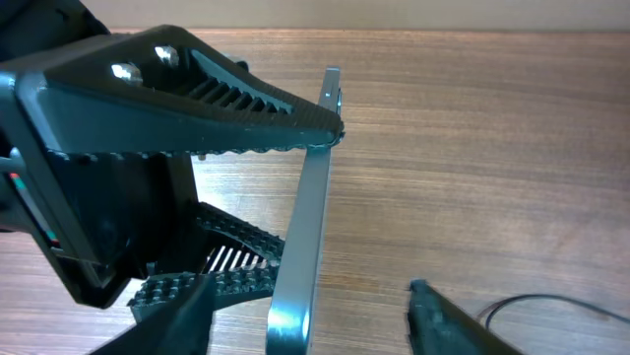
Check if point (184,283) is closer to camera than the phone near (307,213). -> No.
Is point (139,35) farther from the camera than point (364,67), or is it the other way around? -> Point (364,67).
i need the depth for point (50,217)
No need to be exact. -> 0.10 metres.
